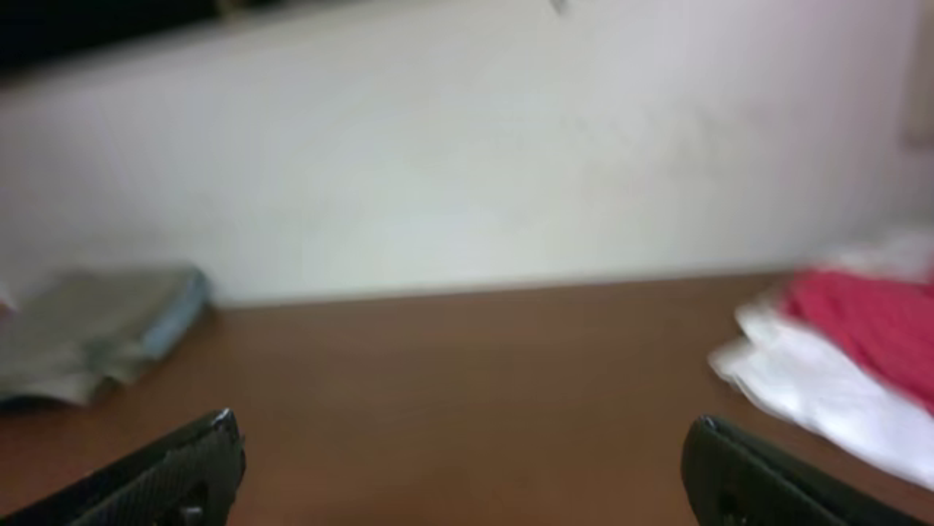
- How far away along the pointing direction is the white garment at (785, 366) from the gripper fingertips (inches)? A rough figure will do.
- 9 in
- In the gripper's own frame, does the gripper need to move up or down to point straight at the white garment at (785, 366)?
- Down
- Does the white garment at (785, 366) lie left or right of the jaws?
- Right
